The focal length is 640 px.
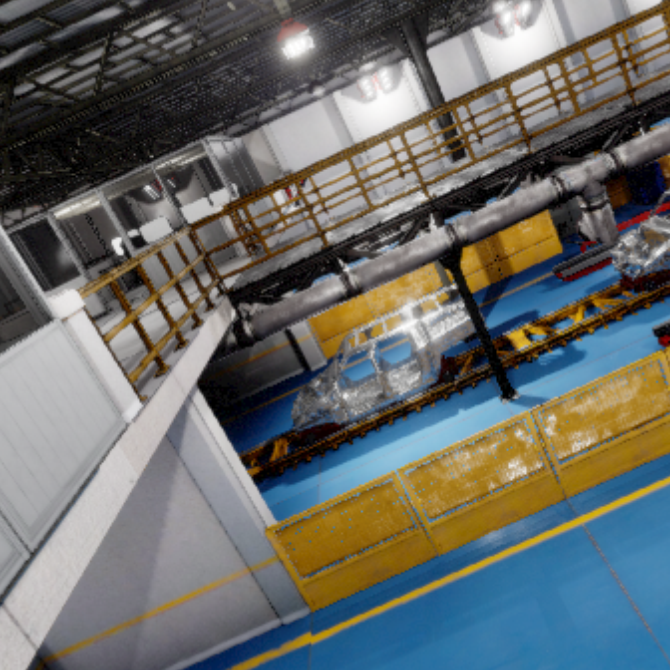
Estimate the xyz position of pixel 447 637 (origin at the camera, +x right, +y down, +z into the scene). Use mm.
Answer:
(1403, 3648, 7765)

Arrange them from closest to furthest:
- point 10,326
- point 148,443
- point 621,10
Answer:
point 10,326
point 148,443
point 621,10

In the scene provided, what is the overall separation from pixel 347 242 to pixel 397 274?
1.11 metres

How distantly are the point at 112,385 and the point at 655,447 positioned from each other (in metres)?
7.11

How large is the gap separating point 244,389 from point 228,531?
11.2 metres

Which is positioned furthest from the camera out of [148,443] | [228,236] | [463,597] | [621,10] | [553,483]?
[621,10]

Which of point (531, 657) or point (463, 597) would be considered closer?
point (531, 657)

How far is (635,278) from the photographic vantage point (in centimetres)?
1304

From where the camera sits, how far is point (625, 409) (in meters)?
8.51

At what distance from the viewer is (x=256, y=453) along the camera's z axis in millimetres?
15254

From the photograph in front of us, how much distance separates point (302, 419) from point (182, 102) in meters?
14.7

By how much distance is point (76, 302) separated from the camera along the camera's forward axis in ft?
21.4

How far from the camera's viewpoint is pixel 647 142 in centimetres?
1024

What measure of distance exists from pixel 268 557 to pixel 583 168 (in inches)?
314

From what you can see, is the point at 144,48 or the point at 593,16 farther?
the point at 593,16

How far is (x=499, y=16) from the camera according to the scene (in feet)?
103

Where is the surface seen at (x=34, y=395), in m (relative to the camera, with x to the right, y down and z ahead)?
(-2.31, 0.46, 5.31)

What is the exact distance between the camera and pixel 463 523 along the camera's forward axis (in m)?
9.03

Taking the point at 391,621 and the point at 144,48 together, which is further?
the point at 144,48

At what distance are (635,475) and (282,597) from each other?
527cm

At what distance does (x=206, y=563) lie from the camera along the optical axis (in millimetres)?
9227

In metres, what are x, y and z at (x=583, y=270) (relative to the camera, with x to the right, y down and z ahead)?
(6.55, -1.71, 16.05)

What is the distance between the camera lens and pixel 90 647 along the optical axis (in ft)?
31.6
